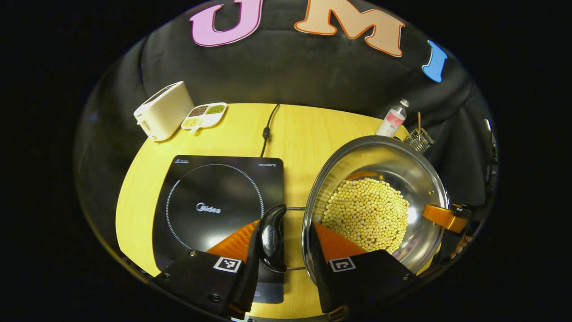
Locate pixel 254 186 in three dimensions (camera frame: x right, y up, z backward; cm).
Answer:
(-5.3, -4.4, -22.9)

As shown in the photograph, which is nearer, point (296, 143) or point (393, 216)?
point (393, 216)

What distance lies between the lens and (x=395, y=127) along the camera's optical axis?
0.333 m

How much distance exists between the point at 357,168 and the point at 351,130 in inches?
11.62

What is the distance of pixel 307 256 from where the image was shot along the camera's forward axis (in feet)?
0.325

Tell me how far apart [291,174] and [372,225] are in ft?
0.672

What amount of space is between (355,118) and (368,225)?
46.1cm

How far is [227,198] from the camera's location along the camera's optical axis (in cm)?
21.1

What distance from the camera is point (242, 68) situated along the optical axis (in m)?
0.350

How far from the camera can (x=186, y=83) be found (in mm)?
370

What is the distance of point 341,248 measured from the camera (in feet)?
0.259

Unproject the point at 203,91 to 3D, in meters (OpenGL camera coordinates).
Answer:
(-0.316, 0.316, -0.417)

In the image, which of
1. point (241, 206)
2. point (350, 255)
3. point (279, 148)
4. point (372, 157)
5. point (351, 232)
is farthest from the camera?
point (279, 148)

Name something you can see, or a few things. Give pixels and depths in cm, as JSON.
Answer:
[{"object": "black induction cooktop", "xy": [219, 210], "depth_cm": 19.7}, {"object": "black side handle", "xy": [272, 237], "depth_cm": 10.6}, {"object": "yellow bench", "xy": [304, 129], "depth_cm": 41.4}, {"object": "steel bean-filled pot", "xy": [376, 205], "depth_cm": 17.7}]

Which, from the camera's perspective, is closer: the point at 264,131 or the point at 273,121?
the point at 264,131

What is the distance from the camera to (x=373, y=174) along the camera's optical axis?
202mm

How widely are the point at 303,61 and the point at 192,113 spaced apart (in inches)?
17.25

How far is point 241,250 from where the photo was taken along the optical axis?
0.082m
